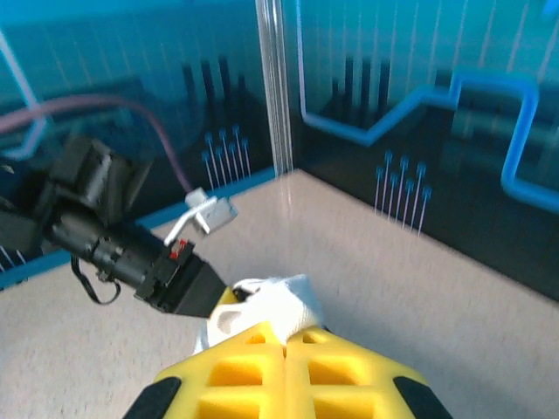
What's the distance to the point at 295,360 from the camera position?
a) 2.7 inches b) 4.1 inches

a) 2.7 inches

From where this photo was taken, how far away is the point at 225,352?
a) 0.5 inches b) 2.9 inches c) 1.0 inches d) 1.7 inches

b) 2.9 inches

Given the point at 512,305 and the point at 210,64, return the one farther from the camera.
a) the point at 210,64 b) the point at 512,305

a) the point at 210,64

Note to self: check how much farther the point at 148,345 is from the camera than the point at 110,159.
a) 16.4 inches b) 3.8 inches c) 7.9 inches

c) 7.9 inches

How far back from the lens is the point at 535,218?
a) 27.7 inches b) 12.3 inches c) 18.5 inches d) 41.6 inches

c) 18.5 inches

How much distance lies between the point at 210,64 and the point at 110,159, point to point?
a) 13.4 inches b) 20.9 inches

b) 20.9 inches

